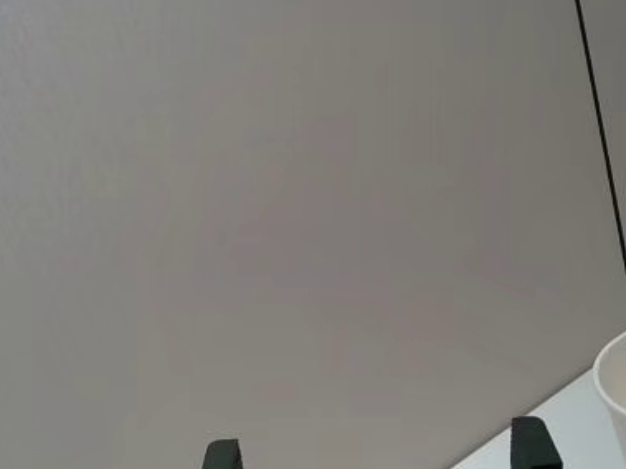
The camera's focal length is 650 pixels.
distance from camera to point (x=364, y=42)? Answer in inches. 14 in
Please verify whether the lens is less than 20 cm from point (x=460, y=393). no
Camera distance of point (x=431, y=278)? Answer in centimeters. 38 cm
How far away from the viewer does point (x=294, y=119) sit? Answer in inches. 13 in
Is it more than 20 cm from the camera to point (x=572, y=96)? yes
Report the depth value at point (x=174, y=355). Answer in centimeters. 32 cm
